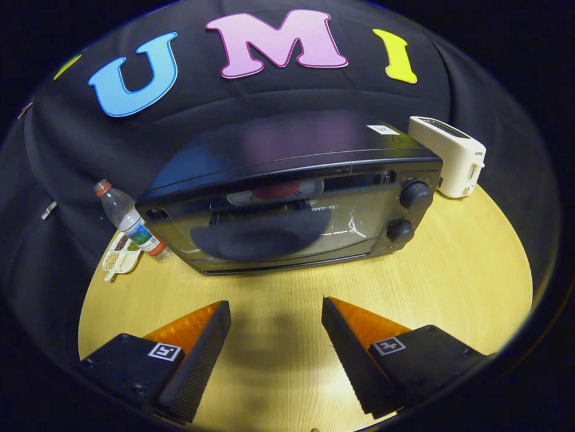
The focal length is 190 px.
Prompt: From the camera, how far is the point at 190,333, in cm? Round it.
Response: about 8 cm

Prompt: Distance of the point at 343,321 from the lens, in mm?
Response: about 103 mm

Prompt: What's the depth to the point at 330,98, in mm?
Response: about 494 mm

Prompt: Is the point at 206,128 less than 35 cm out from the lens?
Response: no

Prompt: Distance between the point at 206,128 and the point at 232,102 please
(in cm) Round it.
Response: about 13 cm

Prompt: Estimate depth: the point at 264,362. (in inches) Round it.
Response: about 7 in

